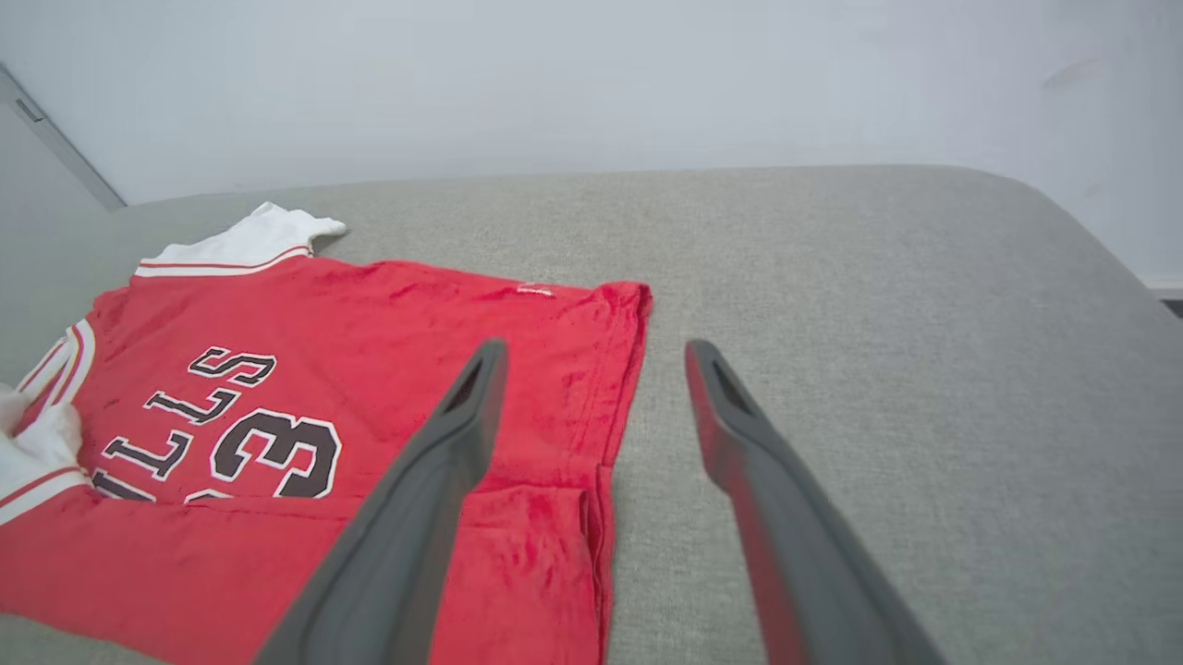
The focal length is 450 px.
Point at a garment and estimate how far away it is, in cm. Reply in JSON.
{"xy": [256, 370], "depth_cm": 28.2}
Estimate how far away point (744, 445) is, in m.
0.077
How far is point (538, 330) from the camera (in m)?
0.277
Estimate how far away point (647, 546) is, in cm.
19.3
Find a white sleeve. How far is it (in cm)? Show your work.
Location: (273, 234)
Edges: (136, 275), (324, 218)
Size in the image = √((324 - 136)² + (275 - 218)²) = 196 px
Actual size ≈ 16.3 cm
Distance = focal length · actual size / size in the image = 450 · 16.3 / 196 = 37.4 cm
